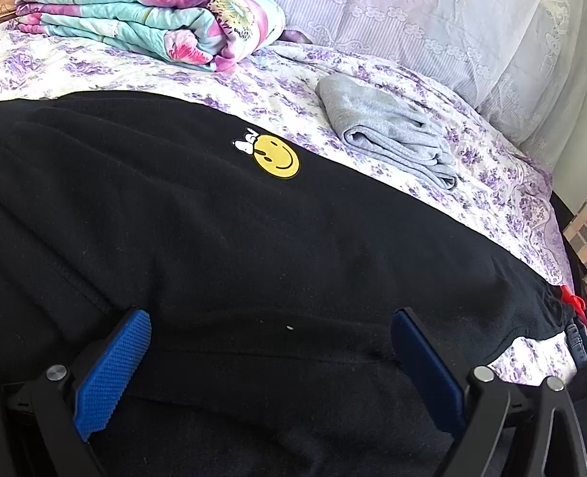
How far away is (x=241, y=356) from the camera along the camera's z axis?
0.118 m

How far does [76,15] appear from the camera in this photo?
0.816ft

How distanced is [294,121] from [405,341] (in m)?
0.301

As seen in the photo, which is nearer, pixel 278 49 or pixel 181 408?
pixel 181 408

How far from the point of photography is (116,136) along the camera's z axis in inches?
5.25

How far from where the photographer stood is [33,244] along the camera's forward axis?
0.085 m

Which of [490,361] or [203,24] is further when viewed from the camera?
[203,24]

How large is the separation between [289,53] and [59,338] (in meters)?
0.676

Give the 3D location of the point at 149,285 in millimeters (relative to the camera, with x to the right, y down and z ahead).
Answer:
(-60, 20, 113)

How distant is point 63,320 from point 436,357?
0.441ft

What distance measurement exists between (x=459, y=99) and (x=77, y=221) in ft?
2.850

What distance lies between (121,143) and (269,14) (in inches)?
20.31

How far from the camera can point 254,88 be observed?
1.168 ft

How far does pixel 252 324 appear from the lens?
0.418 ft

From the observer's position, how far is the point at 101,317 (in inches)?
3.76

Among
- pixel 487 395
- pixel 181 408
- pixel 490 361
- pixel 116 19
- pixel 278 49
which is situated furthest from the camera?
pixel 278 49

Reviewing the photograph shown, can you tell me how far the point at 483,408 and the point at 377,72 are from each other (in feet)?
2.311

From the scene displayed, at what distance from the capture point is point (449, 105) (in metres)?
0.643

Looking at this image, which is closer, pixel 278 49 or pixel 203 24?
pixel 203 24

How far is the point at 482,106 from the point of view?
26.58 inches

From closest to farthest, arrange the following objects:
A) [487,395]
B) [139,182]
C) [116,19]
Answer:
[487,395], [139,182], [116,19]

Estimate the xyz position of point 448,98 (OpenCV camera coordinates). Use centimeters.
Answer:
(41.9, -36.4, 64.3)

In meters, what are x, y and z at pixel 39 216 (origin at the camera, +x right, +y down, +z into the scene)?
(-0.104, -0.008, 0.088)
